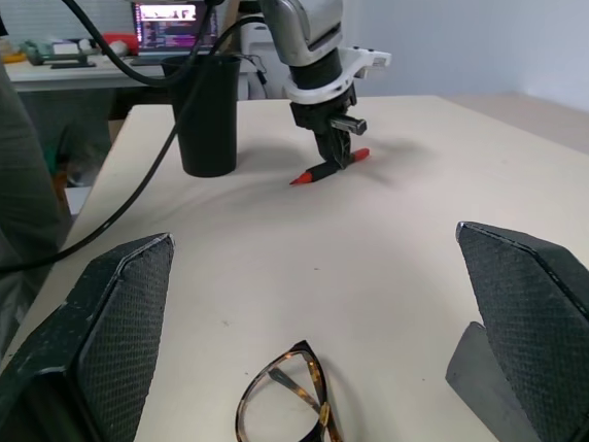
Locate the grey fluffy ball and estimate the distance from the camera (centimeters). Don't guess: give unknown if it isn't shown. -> unknown
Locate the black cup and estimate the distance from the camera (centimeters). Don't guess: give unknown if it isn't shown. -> (x=207, y=114), 38.9 cm
